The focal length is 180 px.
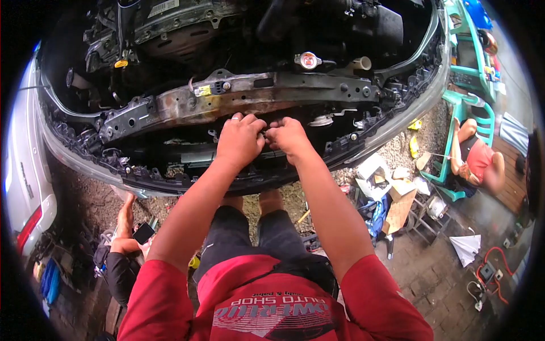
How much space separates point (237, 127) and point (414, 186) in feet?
6.13

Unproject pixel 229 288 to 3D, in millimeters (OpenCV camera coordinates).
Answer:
(-96, 251, 310)

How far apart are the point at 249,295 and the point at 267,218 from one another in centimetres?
50.4

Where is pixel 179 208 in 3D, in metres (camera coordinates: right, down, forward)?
(-0.176, 0.067, 0.288)

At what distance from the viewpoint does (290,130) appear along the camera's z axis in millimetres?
377

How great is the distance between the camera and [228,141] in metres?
0.37

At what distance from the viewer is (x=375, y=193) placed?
142.7 centimetres

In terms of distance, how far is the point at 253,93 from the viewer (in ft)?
1.24

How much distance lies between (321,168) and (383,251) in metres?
1.86

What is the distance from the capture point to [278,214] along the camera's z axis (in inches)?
29.32

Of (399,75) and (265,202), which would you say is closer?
(399,75)

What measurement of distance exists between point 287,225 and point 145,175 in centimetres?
55.9

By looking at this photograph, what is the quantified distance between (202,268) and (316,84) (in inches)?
24.99

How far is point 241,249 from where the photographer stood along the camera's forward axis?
54.1 centimetres

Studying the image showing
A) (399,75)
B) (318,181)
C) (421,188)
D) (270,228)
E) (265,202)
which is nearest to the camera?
(318,181)

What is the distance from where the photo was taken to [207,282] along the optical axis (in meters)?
0.43

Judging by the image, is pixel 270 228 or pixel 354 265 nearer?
pixel 354 265

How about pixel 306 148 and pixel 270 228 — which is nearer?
pixel 306 148

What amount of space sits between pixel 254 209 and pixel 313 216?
3.530ft

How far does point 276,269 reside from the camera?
14.34 inches

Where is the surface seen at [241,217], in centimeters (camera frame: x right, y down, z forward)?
(-13.7, 18.5, 70.0)

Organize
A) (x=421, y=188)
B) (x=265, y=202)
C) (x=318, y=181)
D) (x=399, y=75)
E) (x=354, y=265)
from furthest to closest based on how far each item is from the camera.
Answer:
1. (x=421, y=188)
2. (x=265, y=202)
3. (x=399, y=75)
4. (x=318, y=181)
5. (x=354, y=265)

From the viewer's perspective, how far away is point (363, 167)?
4.424 feet
